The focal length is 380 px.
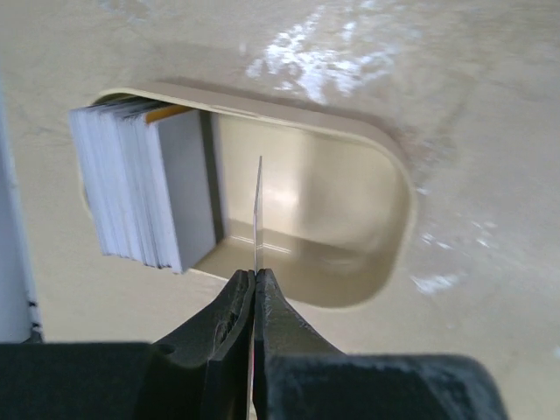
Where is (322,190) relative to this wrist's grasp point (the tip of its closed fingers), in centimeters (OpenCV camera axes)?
(3.5, -3.8, 8.1)

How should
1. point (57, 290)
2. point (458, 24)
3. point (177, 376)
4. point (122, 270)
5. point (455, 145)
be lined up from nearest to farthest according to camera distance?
point (177, 376)
point (458, 24)
point (455, 145)
point (122, 270)
point (57, 290)

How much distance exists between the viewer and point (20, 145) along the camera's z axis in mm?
283

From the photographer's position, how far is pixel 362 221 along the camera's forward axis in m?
0.232

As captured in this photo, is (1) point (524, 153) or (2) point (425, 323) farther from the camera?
(2) point (425, 323)

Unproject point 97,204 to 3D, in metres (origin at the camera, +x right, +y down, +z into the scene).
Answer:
(-0.102, -0.003, 0.207)

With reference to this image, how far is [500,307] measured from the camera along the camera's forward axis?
0.230 metres

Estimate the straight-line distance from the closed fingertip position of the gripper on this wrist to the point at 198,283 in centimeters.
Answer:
15.6

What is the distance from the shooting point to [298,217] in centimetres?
24.0

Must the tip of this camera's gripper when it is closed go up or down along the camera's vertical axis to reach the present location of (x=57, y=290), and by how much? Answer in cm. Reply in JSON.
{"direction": "down", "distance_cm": 4.9}

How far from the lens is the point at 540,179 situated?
19.6 cm

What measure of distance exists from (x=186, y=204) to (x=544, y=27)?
0.192 metres

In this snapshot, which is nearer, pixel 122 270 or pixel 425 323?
pixel 425 323

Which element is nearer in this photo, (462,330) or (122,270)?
(462,330)

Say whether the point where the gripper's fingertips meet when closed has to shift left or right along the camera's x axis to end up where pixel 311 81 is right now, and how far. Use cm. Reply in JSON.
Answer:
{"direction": "right", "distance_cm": 2.7}

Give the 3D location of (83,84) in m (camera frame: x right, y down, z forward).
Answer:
(-0.130, -0.083, 0.247)

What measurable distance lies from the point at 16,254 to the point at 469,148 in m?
0.426

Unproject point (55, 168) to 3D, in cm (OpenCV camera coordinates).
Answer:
(-17.1, -3.2, 28.3)

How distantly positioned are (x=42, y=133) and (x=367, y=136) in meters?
0.234

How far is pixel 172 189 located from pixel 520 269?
0.201 m

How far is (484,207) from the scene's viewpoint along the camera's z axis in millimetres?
209

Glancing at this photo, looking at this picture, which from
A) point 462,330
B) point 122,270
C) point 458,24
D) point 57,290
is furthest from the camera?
point 57,290

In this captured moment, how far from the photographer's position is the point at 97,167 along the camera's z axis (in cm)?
19.6

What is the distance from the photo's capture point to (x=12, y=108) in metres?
0.271

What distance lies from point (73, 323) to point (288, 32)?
32.7cm

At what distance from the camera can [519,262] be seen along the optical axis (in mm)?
216

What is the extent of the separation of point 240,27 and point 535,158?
0.171 m
